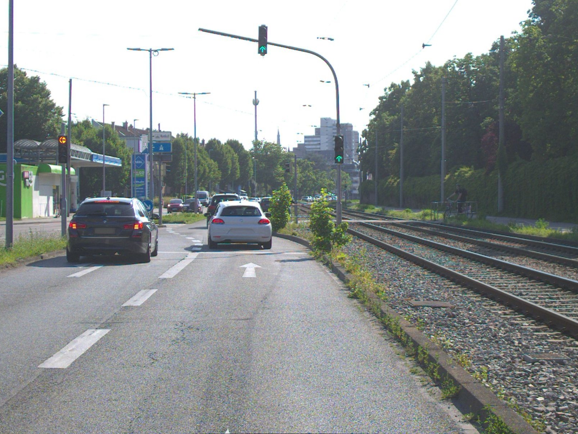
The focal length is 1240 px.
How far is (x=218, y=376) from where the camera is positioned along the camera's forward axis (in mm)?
10879

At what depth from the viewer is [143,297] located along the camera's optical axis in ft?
63.2

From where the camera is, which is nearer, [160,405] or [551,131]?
[160,405]

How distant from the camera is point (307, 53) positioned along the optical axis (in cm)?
3659

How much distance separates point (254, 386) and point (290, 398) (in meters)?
0.66

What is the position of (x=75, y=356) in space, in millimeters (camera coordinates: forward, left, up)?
(12205, 2109, -1366)

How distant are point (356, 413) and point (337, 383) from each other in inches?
56.0

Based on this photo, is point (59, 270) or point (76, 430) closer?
point (76, 430)

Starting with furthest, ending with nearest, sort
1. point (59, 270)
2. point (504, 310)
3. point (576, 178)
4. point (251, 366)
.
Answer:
point (576, 178), point (59, 270), point (504, 310), point (251, 366)

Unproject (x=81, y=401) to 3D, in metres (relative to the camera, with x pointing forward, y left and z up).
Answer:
(9.61, 1.61, -1.42)

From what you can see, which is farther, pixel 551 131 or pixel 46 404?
pixel 551 131

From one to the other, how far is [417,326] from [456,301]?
459 centimetres

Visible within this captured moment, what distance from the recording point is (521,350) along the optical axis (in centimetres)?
1277

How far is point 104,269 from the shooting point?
2649 centimetres

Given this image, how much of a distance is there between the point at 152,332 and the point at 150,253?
42.2 feet

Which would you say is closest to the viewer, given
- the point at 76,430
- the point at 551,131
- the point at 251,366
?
the point at 76,430

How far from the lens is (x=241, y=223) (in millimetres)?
34418

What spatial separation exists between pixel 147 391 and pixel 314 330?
5017 millimetres

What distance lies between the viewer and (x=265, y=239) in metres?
34.4

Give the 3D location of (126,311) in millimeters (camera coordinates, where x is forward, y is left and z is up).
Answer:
(17183, 2259, -1297)

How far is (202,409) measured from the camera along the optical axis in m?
9.23

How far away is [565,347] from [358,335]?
8.13 feet

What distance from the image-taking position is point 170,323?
15.4m
